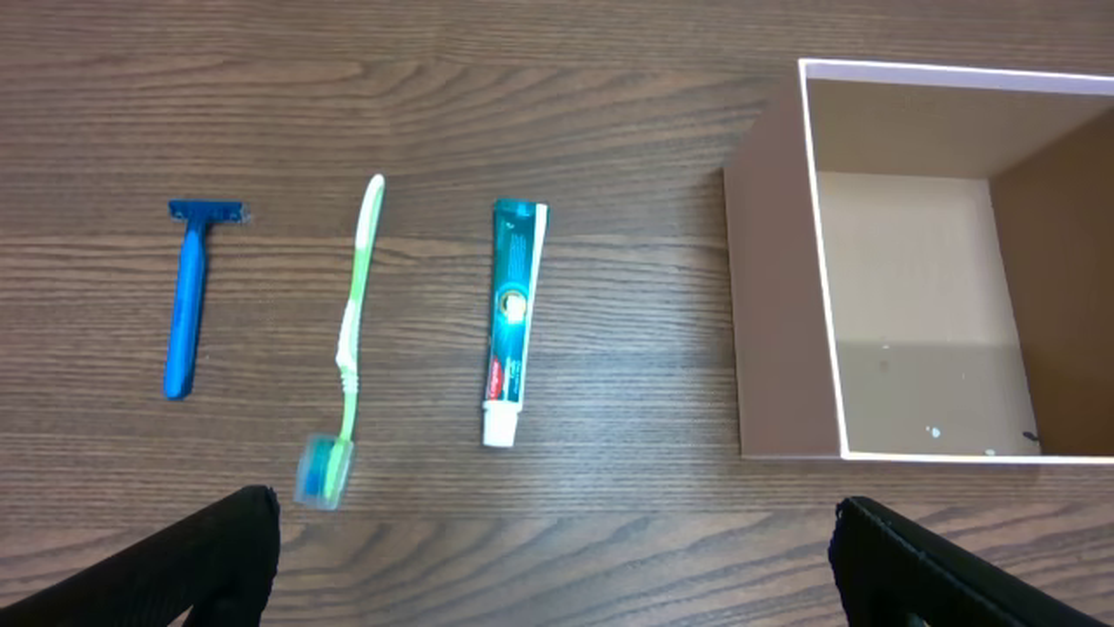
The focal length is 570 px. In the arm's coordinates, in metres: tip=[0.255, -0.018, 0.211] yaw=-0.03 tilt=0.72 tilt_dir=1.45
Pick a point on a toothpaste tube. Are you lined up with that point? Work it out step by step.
Toothpaste tube: pixel (510, 317)
Spot straight below the gripper: (522, 482)
Offset right in the image ≈ -0.010 m
Offset up in the image ≈ 0.088 m
Image right, in the arm's axes = (cos(yaw), sin(yaw)) = (cos(-0.03), sin(-0.03)) = (1.000, -0.030)
Image up, in the arm's axes = (-sin(yaw), cos(yaw)) = (0.030, 1.000)
Move = offset right × image right + offset up × image up = -0.010 × (1.000, -0.030) + 0.088 × (0.030, 1.000) = (-0.007, 0.088) m
Target = tip + move = (0.255, -0.018) + (-0.007, 0.088) = (0.248, 0.070) m
Distance to move = √((-0.007)² + 0.088²) = 0.088 m
Lined up (within 0.02 m)? 0.088 ≥ 0.02, so no
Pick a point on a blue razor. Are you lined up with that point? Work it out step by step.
Blue razor: pixel (185, 298)
Spot straight below the gripper: (522, 482)
Offset right in the image ≈ -0.187 m
Offset up in the image ≈ 0.094 m
Image right, in the arm's axes = (cos(yaw), sin(yaw)) = (cos(-0.03), sin(-0.03)) = (1.000, -0.030)
Image up, in the arm's axes = (-sin(yaw), cos(yaw)) = (0.030, 1.000)
Move = offset right × image right + offset up × image up = -0.187 × (1.000, -0.030) + 0.094 × (0.030, 1.000) = (-0.184, 0.100) m
Target = tip + move = (0.255, -0.018) + (-0.184, 0.100) = (0.071, 0.082) m
Distance to move = √((-0.184)² + 0.100²) = 0.209 m
Lined up (within 0.02 m)? 0.209 ≥ 0.02, so no
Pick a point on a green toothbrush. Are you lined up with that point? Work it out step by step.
Green toothbrush: pixel (354, 331)
Spot straight below the gripper: (522, 482)
Offset right in the image ≈ -0.096 m
Offset up in the image ≈ 0.080 m
Image right, in the arm's axes = (cos(yaw), sin(yaw)) = (cos(-0.03), sin(-0.03)) = (1.000, -0.030)
Image up, in the arm's axes = (-sin(yaw), cos(yaw)) = (0.030, 1.000)
Move = offset right × image right + offset up × image up = -0.096 × (1.000, -0.030) + 0.080 × (0.030, 1.000) = (-0.094, 0.083) m
Target = tip + move = (0.255, -0.018) + (-0.094, 0.083) = (0.161, 0.065) m
Distance to move = √((-0.094)² + 0.083²) = 0.125 m
Lined up (within 0.02 m)? 0.125 ≥ 0.02, so no
